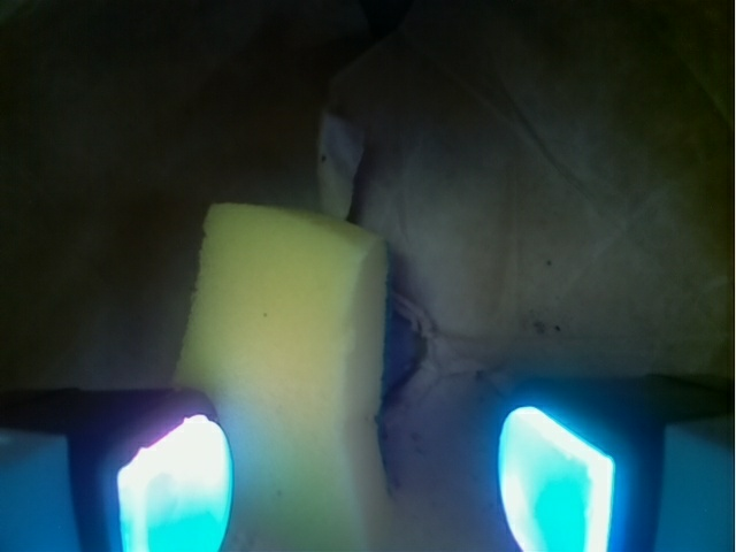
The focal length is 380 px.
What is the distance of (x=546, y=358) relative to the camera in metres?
0.09

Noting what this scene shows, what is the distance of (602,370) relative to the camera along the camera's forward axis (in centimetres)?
8.4

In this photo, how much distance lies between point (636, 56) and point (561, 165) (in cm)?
2.8

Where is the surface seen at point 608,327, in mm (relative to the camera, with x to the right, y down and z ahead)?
(60, 11, 85)

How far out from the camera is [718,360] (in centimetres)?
8.2

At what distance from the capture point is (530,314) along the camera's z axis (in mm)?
87

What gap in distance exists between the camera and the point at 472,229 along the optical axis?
8.7cm

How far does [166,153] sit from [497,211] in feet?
0.26

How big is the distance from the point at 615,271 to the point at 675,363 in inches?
1.02

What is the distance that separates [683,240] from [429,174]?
0.206ft

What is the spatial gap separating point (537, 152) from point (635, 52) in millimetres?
29

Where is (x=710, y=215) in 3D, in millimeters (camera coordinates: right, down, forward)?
(84, -15, 80)

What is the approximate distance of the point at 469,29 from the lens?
8.2cm

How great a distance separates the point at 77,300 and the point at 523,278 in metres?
0.11

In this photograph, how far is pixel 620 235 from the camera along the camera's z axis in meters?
0.09

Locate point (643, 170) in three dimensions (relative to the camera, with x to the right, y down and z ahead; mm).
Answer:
(68, -25, 82)

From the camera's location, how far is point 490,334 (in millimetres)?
87

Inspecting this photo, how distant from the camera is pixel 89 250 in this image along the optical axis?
9.0cm
